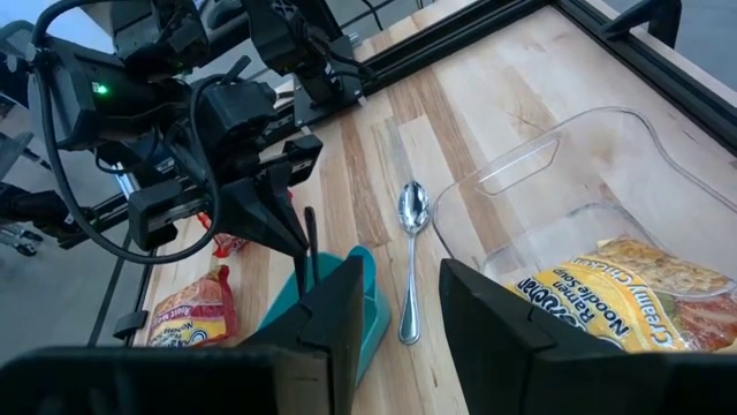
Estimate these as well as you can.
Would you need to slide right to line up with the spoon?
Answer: Yes.
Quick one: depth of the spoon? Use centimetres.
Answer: Around 43.4 centimetres.
